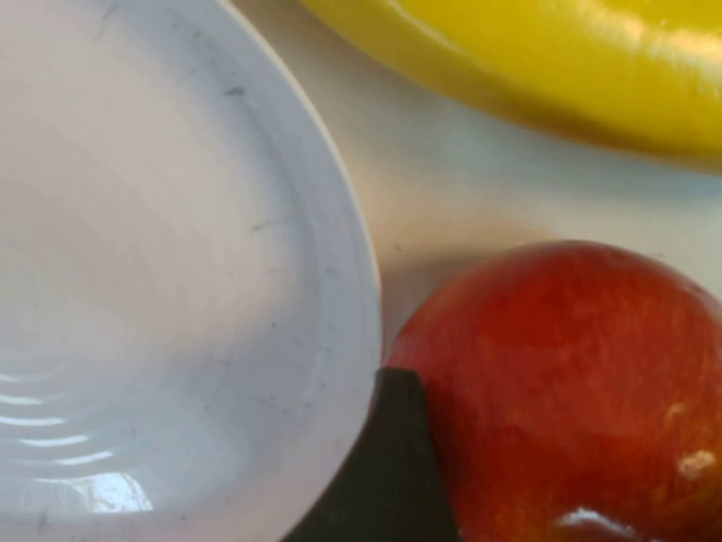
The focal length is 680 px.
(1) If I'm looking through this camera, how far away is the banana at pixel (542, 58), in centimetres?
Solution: about 11.1 centimeters
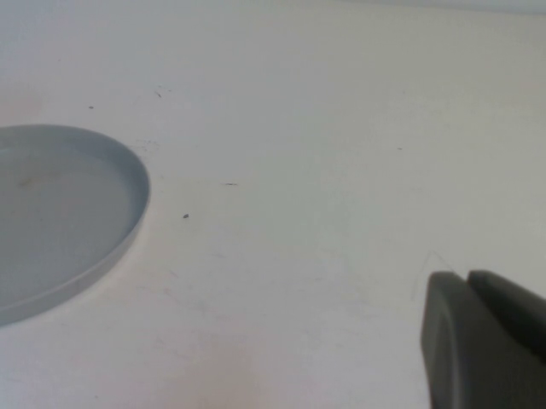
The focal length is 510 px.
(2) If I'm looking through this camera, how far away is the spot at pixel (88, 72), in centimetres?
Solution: about 47.7 centimeters
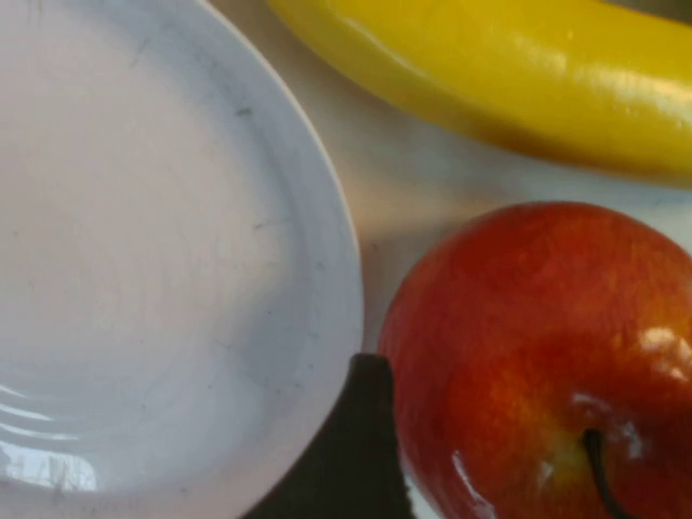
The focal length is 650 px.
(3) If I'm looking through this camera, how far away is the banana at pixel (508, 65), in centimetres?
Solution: about 13.4 centimeters
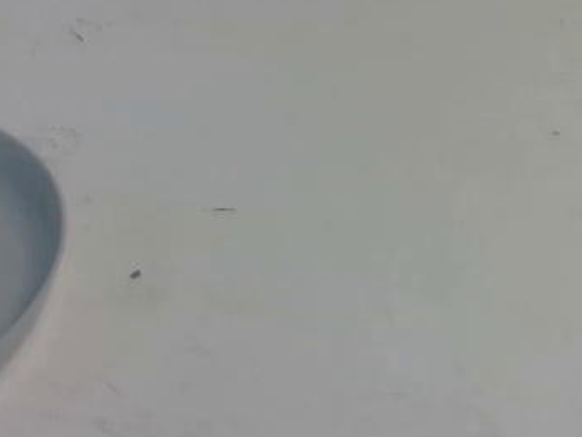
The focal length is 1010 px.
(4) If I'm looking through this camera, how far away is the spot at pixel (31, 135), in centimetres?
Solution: about 39.4 centimeters
